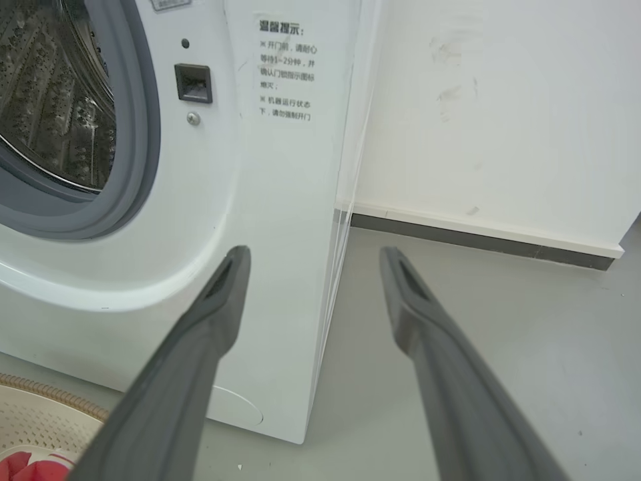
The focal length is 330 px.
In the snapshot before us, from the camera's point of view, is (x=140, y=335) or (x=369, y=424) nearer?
(x=140, y=335)

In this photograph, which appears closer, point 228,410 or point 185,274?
point 185,274

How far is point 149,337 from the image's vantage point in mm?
361

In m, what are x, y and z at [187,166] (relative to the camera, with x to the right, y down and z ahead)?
(-0.099, -0.055, 0.239)

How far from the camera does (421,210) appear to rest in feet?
2.873

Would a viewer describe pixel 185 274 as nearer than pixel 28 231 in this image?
Yes

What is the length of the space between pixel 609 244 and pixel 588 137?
30.9cm

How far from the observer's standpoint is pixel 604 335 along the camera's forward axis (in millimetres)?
701

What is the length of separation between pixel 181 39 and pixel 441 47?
2.099 ft

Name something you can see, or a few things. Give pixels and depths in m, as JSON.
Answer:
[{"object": "washing machine", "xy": [258, 201], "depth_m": 0.221}, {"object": "dark baseboard", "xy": [485, 240], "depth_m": 0.883}, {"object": "steel drum", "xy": [39, 87], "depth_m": 0.529}]

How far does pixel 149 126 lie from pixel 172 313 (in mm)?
180

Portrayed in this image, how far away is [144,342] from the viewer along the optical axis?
14.53 inches

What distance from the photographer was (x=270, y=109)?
0.599 feet

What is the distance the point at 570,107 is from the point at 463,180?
0.251m

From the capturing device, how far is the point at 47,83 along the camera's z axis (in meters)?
0.541

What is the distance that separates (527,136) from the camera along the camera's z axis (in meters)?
0.724

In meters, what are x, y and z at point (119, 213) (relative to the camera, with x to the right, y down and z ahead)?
(-0.176, -0.024, 0.279)

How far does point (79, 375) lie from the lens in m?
0.482
